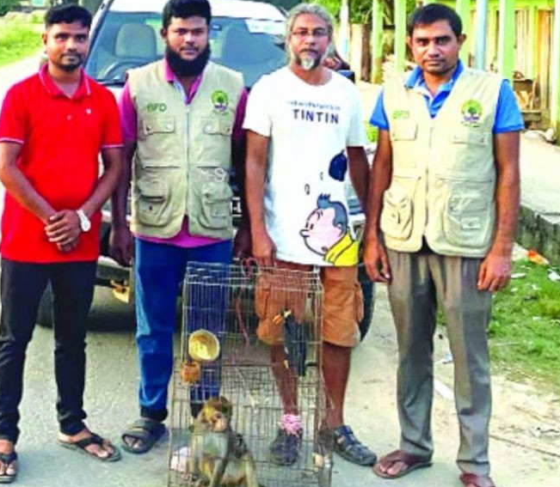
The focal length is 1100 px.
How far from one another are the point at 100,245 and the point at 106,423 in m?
0.87

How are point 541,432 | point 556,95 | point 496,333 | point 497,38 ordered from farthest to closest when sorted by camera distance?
point 497,38, point 556,95, point 496,333, point 541,432

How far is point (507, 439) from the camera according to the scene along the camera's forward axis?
5358 millimetres

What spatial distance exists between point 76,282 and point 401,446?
63.7 inches

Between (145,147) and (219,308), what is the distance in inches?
30.8

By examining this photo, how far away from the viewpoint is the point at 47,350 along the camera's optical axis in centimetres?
650

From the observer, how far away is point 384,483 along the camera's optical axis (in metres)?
4.77

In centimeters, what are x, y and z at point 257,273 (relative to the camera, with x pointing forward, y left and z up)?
(470, 10, -13)

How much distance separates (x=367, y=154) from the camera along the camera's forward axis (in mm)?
5304

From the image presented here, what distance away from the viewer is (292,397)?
4816 mm

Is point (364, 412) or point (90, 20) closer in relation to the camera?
point (90, 20)

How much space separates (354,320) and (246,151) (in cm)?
89

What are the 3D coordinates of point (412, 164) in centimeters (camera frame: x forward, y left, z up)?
(456, -55, 33)

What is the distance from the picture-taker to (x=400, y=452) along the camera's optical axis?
193 inches

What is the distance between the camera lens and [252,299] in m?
4.75

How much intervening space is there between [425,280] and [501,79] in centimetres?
89

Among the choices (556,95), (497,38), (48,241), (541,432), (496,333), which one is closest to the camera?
(48,241)

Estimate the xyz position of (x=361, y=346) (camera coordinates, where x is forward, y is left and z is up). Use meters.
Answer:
(6.84, -0.51, -0.64)

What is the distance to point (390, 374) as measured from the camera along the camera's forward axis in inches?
249

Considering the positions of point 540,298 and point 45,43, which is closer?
point 45,43

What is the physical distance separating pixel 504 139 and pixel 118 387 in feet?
8.51

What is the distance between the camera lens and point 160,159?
189 inches

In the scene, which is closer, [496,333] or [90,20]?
[90,20]
